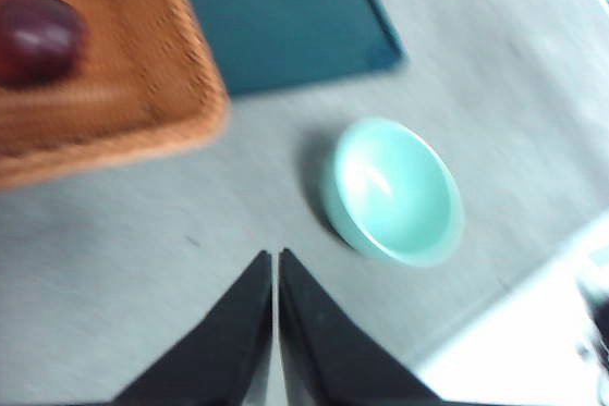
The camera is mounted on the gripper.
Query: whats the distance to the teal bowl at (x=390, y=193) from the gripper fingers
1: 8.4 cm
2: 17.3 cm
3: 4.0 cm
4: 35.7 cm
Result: 4
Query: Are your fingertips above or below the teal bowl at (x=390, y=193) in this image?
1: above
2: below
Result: 2
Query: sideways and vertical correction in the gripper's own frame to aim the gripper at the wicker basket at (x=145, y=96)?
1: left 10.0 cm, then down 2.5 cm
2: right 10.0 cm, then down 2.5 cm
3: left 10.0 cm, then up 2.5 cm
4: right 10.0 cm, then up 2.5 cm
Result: 1
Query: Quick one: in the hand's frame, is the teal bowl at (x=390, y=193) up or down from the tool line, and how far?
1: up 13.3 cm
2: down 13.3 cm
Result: 2
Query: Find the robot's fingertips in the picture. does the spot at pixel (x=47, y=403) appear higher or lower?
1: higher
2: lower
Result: 2
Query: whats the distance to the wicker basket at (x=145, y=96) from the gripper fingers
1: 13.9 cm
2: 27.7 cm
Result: 2
